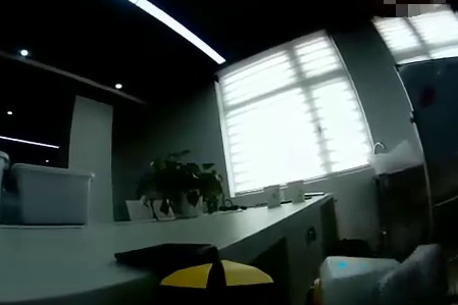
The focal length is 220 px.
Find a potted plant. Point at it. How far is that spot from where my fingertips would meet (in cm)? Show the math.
Where the fingertips would meet: at (212, 241), depth ≈ 12.4 cm
Potted plant: at (184, 185), depth ≈ 96.7 cm
Forward = object depth - fingertip depth = 96.7 - 12.4 = 84.3 cm
Right of the fingertips ≈ -14.6 cm
Down from the fingertips ≈ 6.9 cm
Straight-line distance = sqrt(forward^2 + right^2 + down^2) = sqrt(84.3^2 + (-14.6)^2 + 6.9^2) = 85.8 cm
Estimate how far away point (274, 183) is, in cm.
231.9
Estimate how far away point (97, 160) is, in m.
2.842
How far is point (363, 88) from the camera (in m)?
1.851
